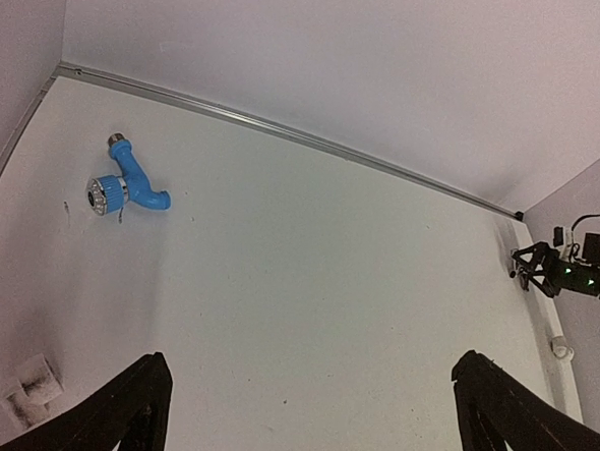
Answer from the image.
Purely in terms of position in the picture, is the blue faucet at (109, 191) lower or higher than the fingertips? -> higher
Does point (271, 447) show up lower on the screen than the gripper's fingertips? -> yes
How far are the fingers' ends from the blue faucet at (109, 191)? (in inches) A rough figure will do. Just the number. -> 12
